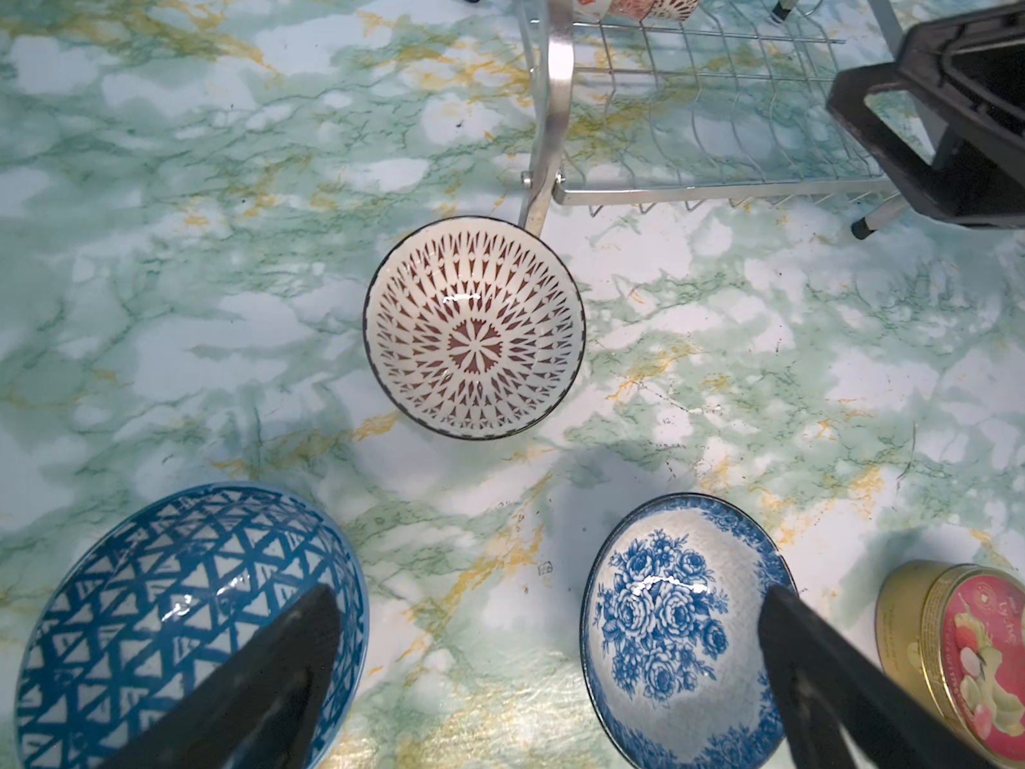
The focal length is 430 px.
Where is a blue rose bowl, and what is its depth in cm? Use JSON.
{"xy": [672, 621], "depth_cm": 25.4}
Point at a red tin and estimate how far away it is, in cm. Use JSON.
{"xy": [985, 668], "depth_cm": 25.6}
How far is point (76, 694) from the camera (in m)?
0.169
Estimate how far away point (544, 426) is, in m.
0.279
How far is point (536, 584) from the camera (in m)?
0.253
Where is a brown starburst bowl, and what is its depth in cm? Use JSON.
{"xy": [473, 327], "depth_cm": 27.1}
